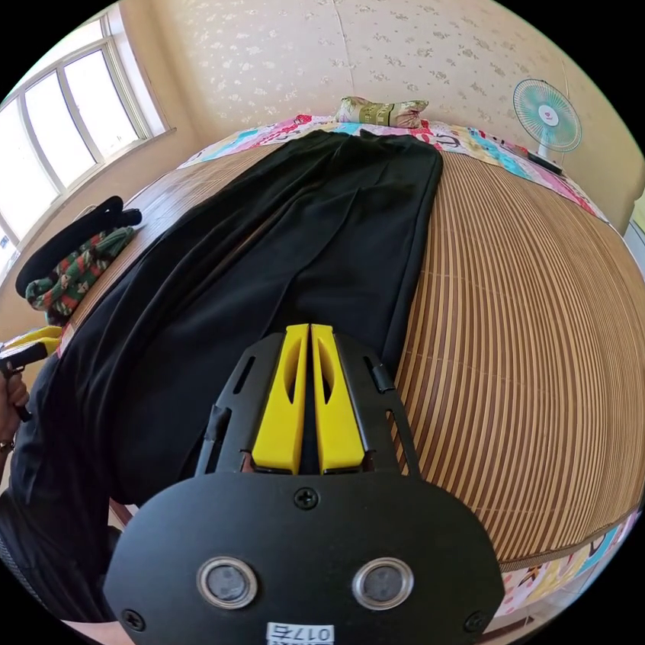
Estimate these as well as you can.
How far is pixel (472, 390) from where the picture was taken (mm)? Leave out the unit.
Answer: 127
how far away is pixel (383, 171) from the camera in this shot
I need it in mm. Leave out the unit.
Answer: 338
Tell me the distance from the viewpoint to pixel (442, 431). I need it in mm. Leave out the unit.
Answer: 115
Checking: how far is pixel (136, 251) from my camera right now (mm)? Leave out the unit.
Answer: 338
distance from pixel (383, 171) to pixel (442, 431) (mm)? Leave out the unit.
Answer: 416
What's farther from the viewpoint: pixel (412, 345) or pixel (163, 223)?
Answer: pixel (163, 223)
